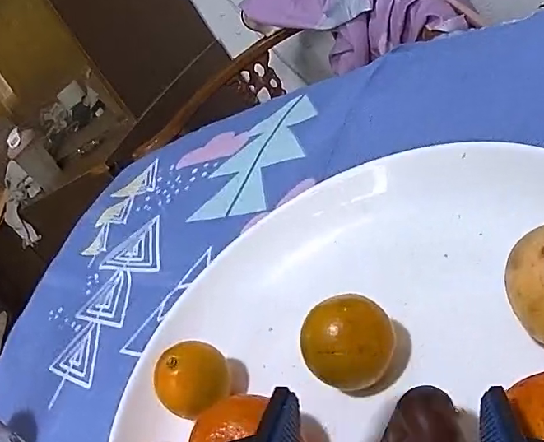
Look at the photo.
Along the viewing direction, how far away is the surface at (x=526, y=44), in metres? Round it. About 0.32 m.
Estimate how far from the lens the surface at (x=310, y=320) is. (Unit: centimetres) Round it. About 19 cm.
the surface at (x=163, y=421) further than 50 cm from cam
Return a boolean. False
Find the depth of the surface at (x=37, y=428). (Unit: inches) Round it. About 14 in.
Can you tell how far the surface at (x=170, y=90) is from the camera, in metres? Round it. About 1.22 m.
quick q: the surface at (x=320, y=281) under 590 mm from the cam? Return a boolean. True
